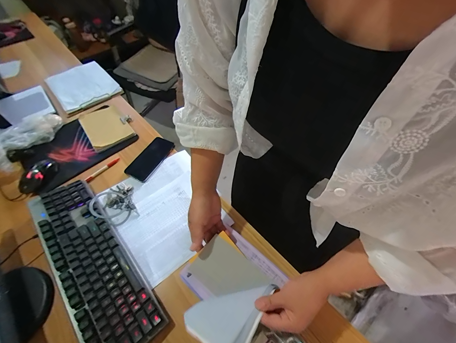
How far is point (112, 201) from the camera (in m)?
0.54
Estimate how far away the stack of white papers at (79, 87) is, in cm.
87.8
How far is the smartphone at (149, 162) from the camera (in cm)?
65.8
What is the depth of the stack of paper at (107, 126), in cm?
73.5
